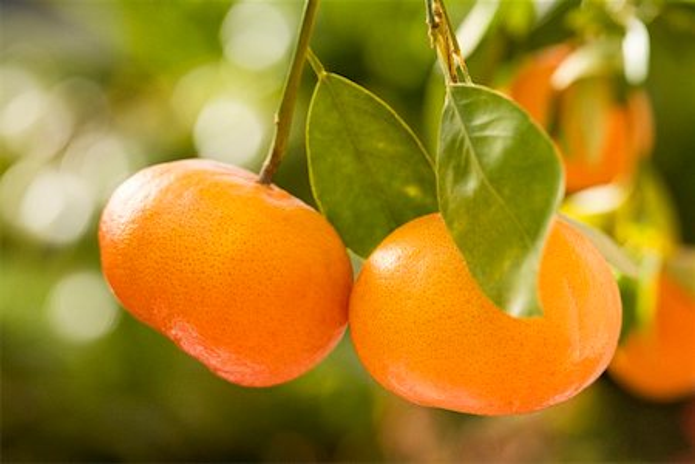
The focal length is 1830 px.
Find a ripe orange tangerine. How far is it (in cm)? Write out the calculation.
Position in the image: (478, 336)
Edges: (351, 314), (617, 333)
Size in the image = √((617 - 351)² + (333 - 314)²) = 267 px
Real size ≈ 5.8 cm
Distance from the camera = focal length · real size / size in the image = 1830 · 5.8 / 267 = 39.8 cm
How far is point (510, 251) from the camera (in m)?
0.379
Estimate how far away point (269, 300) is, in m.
0.427
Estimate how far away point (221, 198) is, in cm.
43.6
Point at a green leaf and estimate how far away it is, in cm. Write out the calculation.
Position in the image: (496, 194)
Edges: (474, 85), (518, 314)
Size in the image = √((518 - 474)² + (314 - 85)²) = 233 px
Real size ≈ 4.9 cm
Distance from the camera = focal length · real size / size in the image = 1830 · 4.9 / 233 = 38.5 cm
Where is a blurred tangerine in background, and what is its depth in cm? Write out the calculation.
Position in the image: (586, 118)
Edges: (525, 62), (637, 166)
Size in the image = √((637 - 525)² + (166 - 62)²) = 153 px
Real size ≈ 5.2 cm
Distance from the camera = focal length · real size / size in the image = 1830 · 5.2 / 153 = 62.2 cm
